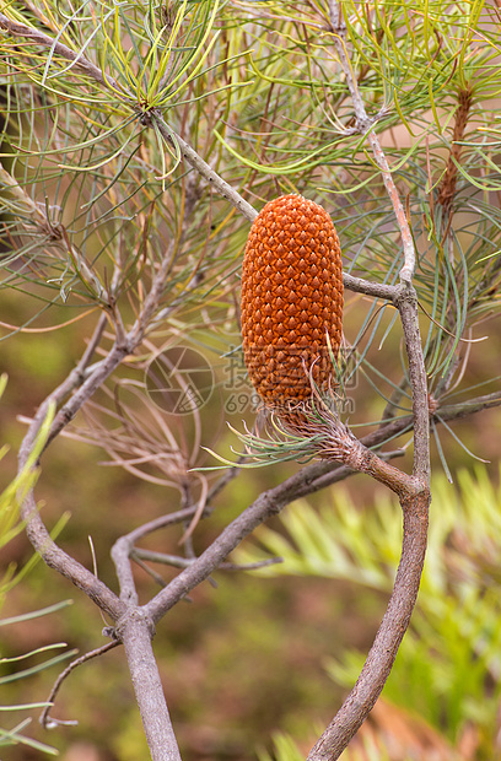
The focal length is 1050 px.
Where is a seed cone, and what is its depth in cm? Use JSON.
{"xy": [291, 301], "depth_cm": 57.7}
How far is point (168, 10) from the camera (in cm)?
65.9
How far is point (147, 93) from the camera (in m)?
0.614
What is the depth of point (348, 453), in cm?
57.6
